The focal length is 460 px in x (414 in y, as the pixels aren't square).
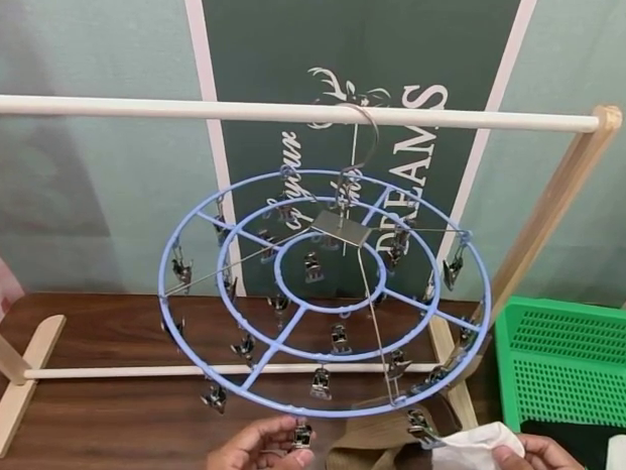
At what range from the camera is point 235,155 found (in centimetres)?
103.3

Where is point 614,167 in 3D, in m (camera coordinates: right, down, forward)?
(0.386, -0.095, 0.583)

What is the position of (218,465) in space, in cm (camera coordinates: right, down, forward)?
(-7.4, 20.1, 35.9)

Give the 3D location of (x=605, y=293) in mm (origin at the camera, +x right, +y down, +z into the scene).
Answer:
(487, 108, 749)

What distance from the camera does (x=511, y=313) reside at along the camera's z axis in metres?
0.64

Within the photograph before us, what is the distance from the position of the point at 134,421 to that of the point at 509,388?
0.48 meters

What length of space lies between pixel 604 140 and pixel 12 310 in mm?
812

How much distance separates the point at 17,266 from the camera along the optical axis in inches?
28.34

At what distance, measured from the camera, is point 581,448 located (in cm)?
54.4

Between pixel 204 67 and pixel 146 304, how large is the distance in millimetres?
434

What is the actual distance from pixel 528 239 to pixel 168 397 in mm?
506

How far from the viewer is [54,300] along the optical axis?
2.466ft

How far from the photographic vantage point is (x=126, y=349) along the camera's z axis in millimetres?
672

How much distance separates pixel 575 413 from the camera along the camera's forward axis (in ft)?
1.98

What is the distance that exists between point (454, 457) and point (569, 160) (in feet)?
1.00

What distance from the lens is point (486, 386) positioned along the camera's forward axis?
643mm

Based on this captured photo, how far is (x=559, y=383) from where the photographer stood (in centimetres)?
63.2
